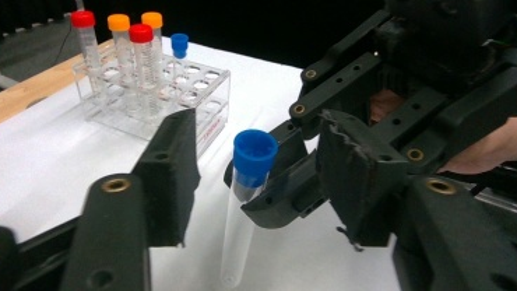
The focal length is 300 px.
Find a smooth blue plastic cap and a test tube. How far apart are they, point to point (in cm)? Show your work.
Smooth blue plastic cap: at (256, 143), depth ≈ 11.9 cm
Test tube: at (140, 30), depth ≈ 27.1 cm
Gap in the image plane ≈ 12.9 cm
Depth gap = 27.1 - 11.9 = 15.2 cm
Distance = √(gap in the image plane² + depth gap²) = √(12.9² + 15.2²) = 19.9 cm
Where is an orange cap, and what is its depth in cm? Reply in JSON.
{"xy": [118, 21], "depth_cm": 30.8}
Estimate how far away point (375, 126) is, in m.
0.123
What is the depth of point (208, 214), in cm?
27.0
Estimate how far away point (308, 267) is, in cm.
23.6
